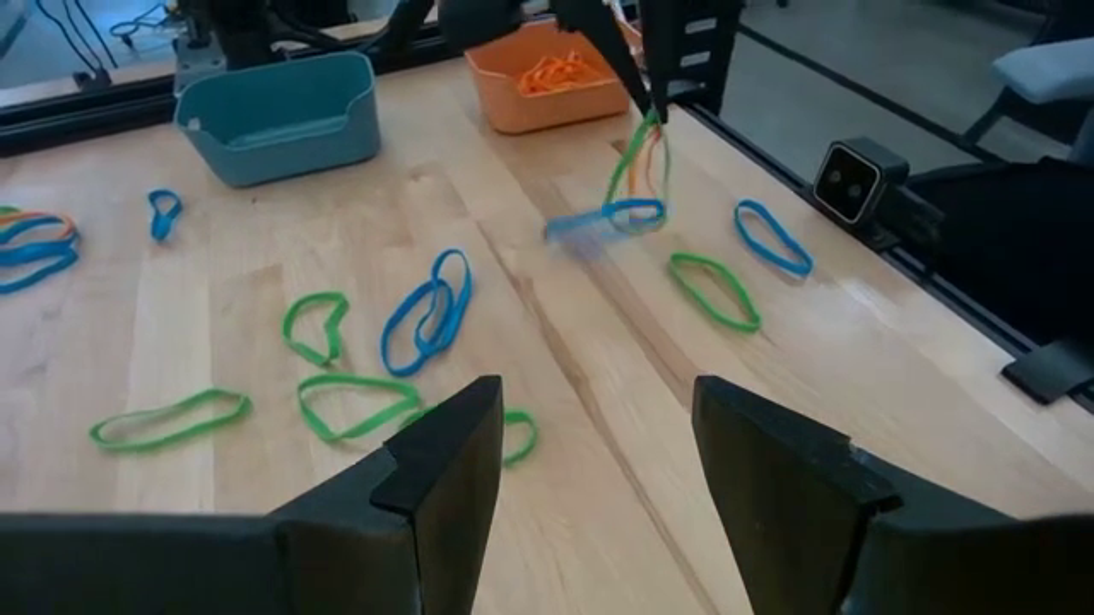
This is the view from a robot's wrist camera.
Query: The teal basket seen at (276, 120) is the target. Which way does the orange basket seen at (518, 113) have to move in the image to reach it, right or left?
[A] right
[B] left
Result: [B] left
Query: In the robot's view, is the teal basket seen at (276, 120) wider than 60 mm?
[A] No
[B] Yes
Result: [B] Yes
